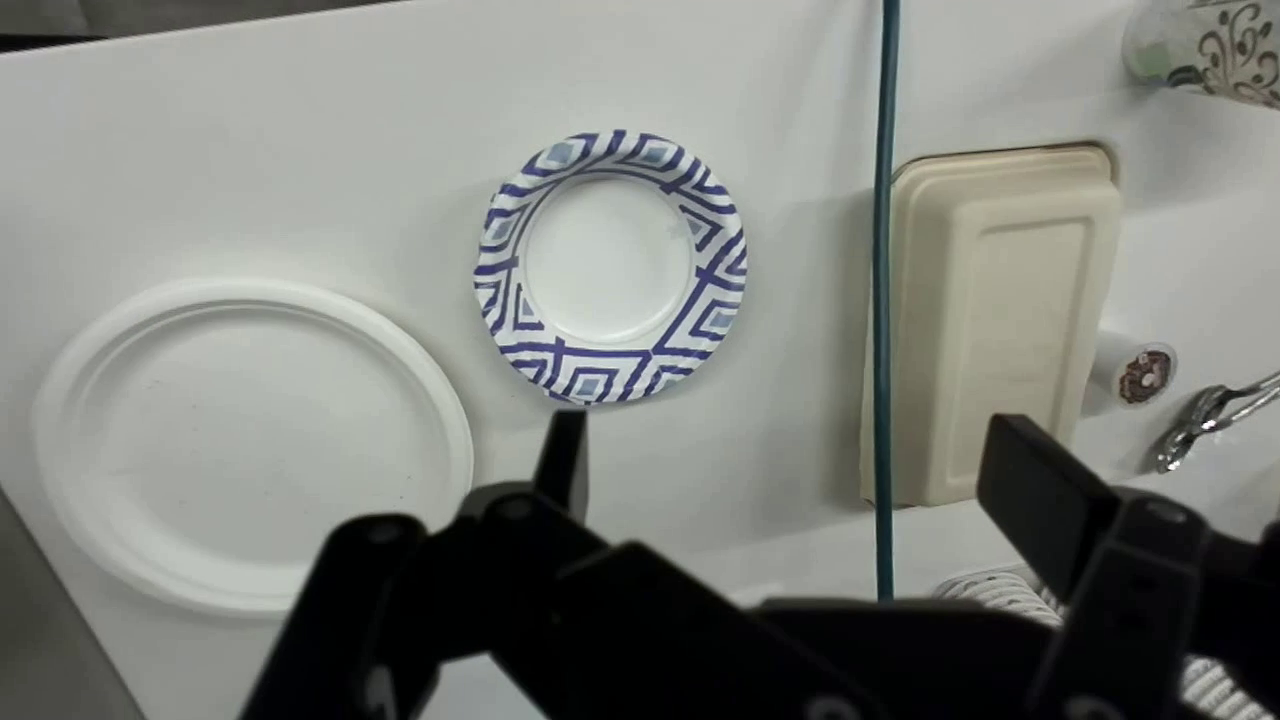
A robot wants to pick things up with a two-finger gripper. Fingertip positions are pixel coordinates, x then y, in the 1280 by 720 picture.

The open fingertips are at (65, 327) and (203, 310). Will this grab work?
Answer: No

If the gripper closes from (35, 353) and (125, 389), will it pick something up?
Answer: Yes

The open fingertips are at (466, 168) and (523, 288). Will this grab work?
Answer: No

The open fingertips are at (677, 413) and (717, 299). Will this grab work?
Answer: No

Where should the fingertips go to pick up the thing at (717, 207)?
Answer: [[479, 338], [580, 278]]

